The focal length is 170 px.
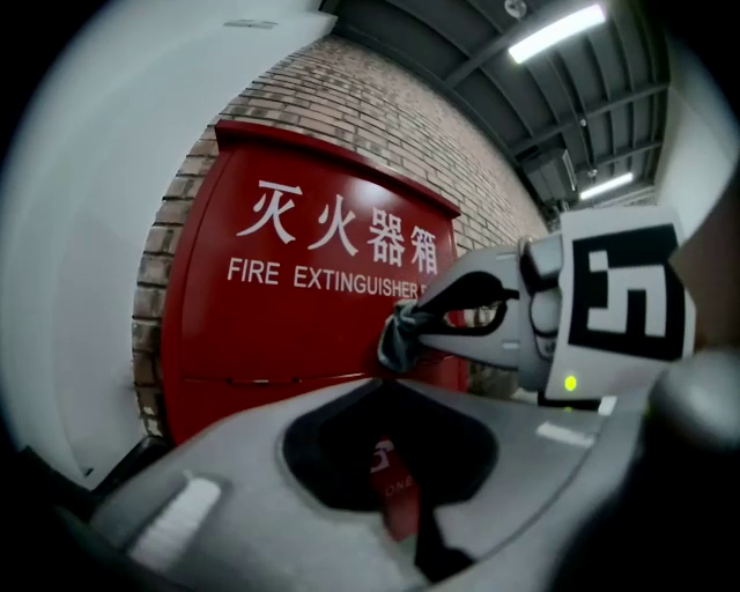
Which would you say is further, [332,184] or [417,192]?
[417,192]

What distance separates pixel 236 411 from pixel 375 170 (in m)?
0.282

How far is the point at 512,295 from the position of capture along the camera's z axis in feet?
0.356

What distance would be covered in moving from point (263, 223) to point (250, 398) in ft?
0.469

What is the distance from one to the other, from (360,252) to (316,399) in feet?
0.449

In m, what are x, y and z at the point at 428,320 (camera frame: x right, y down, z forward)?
(0.049, 0.027, 0.164)

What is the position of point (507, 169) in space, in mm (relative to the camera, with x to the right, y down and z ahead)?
(1611, -1539, 1605)

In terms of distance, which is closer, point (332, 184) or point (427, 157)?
point (332, 184)

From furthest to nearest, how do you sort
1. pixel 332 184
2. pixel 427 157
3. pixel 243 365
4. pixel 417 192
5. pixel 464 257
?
pixel 427 157 > pixel 417 192 > pixel 332 184 > pixel 464 257 > pixel 243 365

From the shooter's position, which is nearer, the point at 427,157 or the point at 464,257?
the point at 464,257

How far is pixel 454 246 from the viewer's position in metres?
0.264

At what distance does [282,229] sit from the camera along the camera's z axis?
0.449 feet

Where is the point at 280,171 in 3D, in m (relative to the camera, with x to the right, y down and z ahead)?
(-0.097, -0.121, 0.140)

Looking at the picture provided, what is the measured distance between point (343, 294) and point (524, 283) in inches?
5.65

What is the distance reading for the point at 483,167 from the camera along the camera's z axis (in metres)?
1.050

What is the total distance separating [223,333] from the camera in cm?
10.4

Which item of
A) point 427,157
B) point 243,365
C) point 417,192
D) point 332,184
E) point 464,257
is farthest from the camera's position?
point 427,157

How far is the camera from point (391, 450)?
0.506 feet

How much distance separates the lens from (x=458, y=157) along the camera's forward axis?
2.699ft

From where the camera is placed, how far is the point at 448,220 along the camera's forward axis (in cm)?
26.7

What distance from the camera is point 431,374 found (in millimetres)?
199

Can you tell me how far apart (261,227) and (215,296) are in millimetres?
68
